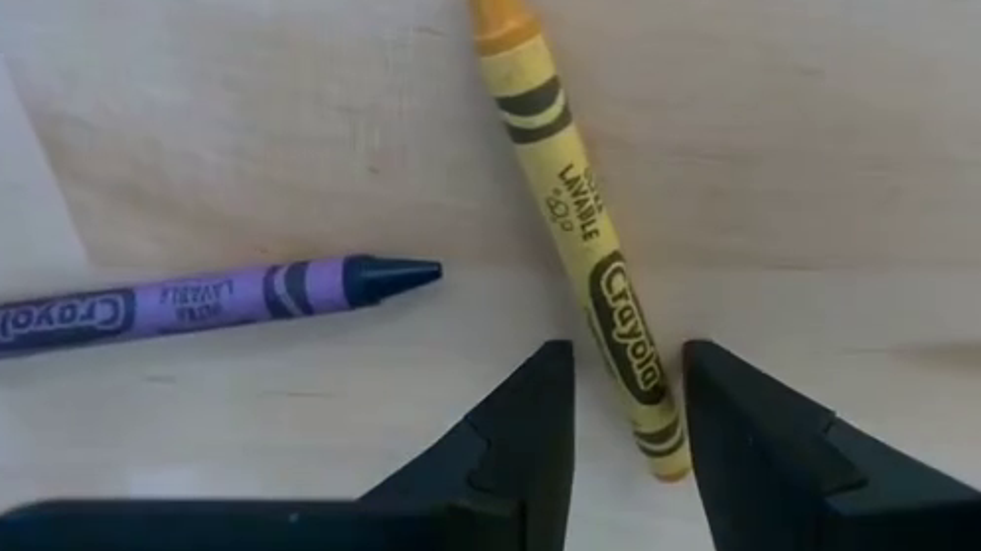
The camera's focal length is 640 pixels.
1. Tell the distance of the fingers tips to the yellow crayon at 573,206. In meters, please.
approx. 0.036 m
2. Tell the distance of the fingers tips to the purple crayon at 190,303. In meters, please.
approx. 0.071 m
